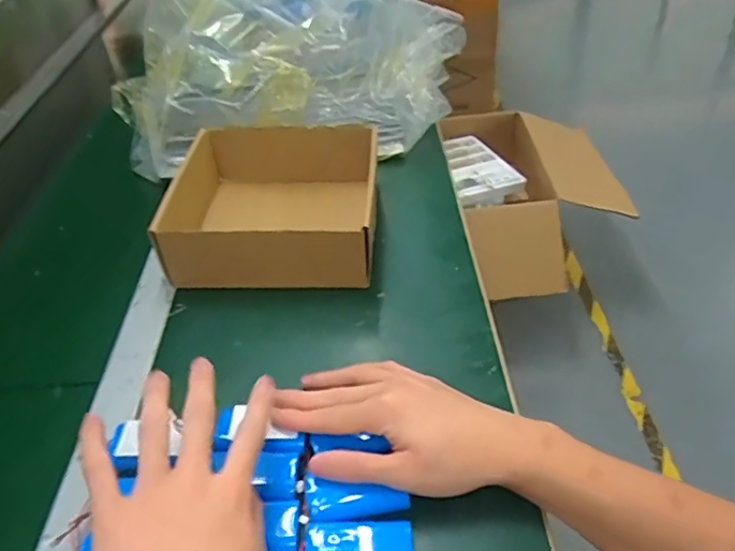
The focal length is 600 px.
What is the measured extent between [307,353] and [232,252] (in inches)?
4.55

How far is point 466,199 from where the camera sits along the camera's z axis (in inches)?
54.62

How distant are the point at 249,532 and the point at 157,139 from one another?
0.527 m

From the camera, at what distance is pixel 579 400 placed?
1.349 m

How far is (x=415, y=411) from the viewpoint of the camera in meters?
0.401

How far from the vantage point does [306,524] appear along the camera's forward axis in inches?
15.27

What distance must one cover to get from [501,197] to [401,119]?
28.02 inches

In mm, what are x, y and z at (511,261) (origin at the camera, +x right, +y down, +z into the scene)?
(334, -34, 1401)

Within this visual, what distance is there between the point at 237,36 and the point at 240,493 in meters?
0.566

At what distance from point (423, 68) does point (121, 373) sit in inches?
20.49

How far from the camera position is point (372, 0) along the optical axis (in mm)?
681

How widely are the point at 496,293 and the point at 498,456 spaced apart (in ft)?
3.548

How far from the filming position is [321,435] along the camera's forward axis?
42.5 cm

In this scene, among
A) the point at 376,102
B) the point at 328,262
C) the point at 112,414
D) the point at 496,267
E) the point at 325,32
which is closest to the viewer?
the point at 112,414

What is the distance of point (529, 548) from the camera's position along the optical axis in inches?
15.03

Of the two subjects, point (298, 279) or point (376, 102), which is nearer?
point (298, 279)

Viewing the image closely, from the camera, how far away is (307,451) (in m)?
0.425

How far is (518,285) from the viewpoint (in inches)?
56.87

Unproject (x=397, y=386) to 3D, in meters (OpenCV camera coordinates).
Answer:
(0.021, 0.077, 0.417)

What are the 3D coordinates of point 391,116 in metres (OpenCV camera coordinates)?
(0.029, -0.194, 0.735)

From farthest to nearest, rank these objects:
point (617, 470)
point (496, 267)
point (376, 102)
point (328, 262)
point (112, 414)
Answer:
point (496, 267)
point (376, 102)
point (328, 262)
point (112, 414)
point (617, 470)

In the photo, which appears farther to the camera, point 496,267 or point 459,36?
point 496,267

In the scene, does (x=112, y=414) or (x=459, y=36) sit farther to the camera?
(x=459, y=36)
